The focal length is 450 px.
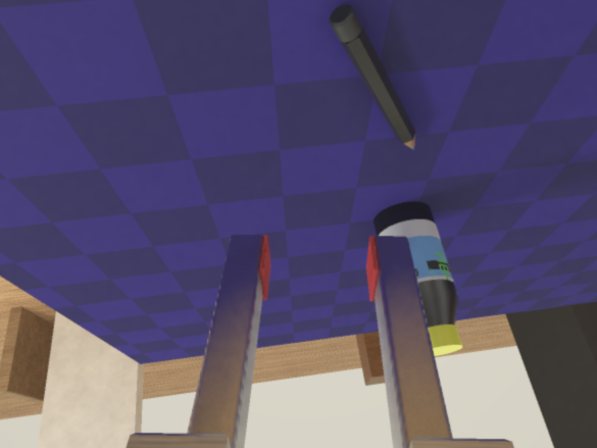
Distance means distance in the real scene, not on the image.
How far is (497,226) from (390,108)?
212mm

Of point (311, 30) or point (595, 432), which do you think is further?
point (595, 432)

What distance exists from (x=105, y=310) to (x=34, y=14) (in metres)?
0.324

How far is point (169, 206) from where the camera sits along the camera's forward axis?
11.23 inches

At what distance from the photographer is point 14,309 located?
204.8cm

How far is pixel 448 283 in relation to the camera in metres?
0.294

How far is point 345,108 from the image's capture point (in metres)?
0.226

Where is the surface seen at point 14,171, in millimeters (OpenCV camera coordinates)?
(-149, -27, 237)

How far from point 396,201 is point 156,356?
0.432 m

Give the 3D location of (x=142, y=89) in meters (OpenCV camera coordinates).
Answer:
(-0.069, -0.060, 0.198)

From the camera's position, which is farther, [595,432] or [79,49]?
[595,432]

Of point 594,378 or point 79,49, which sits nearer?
point 79,49

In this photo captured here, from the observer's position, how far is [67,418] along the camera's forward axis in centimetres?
135.5

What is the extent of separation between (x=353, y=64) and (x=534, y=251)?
34.0 centimetres

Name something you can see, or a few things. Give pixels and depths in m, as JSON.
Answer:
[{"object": "pencil", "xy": [371, 71], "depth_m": 0.193}, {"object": "bottle", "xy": [428, 268], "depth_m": 0.294}]

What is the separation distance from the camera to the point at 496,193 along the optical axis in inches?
12.82

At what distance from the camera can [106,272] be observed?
0.358m

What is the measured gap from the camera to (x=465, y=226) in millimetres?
369
